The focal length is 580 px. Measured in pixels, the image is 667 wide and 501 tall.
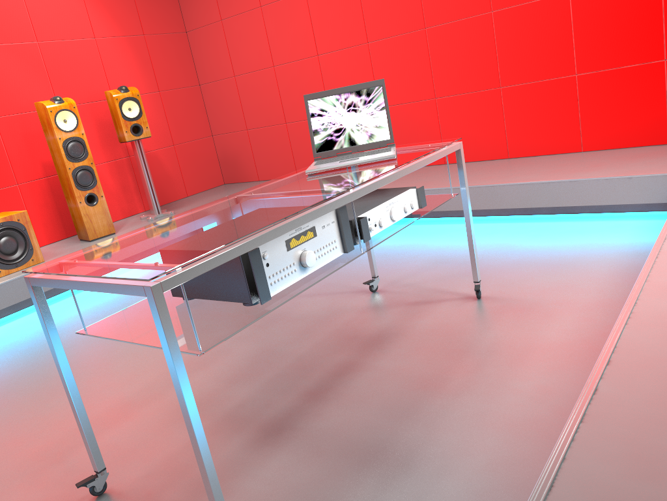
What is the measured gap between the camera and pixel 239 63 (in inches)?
209

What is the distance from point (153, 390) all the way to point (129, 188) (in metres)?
3.22

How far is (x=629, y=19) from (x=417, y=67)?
143 centimetres

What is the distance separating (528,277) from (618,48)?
1844 millimetres

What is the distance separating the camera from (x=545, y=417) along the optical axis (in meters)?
1.61

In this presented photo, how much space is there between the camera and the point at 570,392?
1.70 meters

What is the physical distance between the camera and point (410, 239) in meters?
3.57

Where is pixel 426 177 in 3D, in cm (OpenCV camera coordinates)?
(66, -51, 407)

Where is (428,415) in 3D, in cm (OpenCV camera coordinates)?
(28, 49, 173)

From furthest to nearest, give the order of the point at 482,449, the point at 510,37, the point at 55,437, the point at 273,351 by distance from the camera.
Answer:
1. the point at 510,37
2. the point at 273,351
3. the point at 55,437
4. the point at 482,449

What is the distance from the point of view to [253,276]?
4.90 feet

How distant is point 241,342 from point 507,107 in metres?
2.60

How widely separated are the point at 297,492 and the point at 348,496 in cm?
14

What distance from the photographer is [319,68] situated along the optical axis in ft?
15.8

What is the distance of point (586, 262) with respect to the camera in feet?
8.67

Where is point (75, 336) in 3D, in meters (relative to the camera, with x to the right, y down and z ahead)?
(-1.37, 0.46, 3.07)

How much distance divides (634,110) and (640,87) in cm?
14

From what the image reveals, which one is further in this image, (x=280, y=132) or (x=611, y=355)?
(x=280, y=132)

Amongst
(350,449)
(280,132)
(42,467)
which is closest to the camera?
(350,449)

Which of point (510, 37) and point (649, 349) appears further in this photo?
point (510, 37)

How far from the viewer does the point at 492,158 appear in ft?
13.8

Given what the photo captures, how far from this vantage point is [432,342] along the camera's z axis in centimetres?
218

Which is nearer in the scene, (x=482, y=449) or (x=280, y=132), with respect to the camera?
(x=482, y=449)
